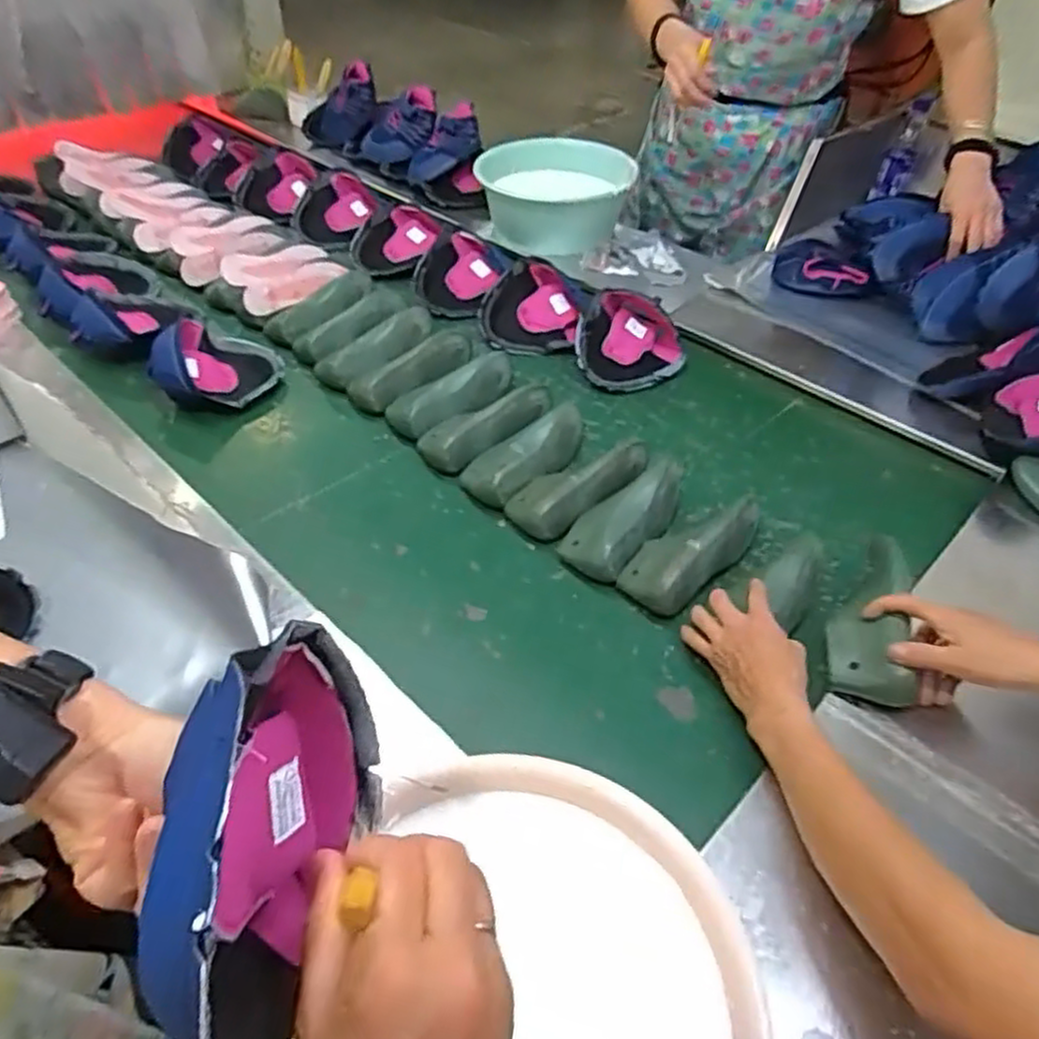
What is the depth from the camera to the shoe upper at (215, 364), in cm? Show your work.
Edges: (154, 339), (275, 389)
Real size parallel to the image plane ≈ 19.4 cm
Size in the image = √((275 - 154)² + (389 - 339)²) = 131 px
Focal length ≈ 750 px
Distance from the camera = focal length × real size / size in the image = 750 × 19.4 / 131 = 111.1 cm
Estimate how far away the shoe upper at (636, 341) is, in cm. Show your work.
Edges: (574, 347), (682, 348)
Real size parallel to the image plane ≈ 17.1 cm
Size in the image = √((682 - 574)² + (348 - 347)²) = 108 px
Distance from the camera = focal length × real size / size in the image = 750 × 17.1 / 108 = 118.8 cm
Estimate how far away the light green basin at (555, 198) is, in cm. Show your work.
Edges: (472, 173), (637, 173)
Real size parallel to the image plane ≈ 32.5 cm
Size in the image = 637 - 472 = 165 px
Distance from the camera = focal length × real size / size in the image = 750 × 32.5 / 165 = 147.7 cm
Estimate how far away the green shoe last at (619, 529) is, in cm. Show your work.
Edges: (678, 467), (575, 571)
Real size parallel to the image plane ≈ 18.2 cm
Size in the image = √((678 - 575)² + (571 - 467)²) = 146 px
Distance from the camera = focal length × real size / size in the image = 750 × 18.2 / 146 = 93.5 cm
